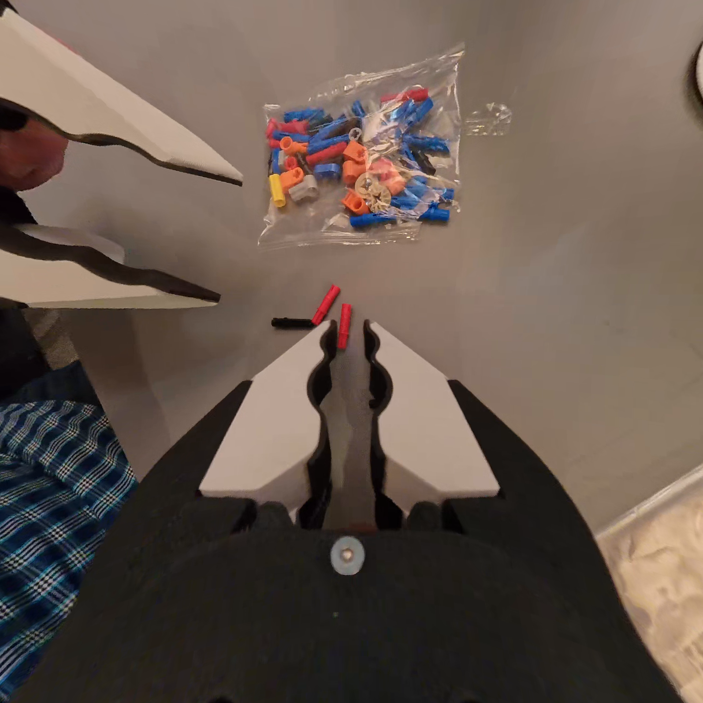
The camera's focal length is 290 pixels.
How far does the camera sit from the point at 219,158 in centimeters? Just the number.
10.9
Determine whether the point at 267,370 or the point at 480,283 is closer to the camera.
point at 267,370
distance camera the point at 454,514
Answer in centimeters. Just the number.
6.0
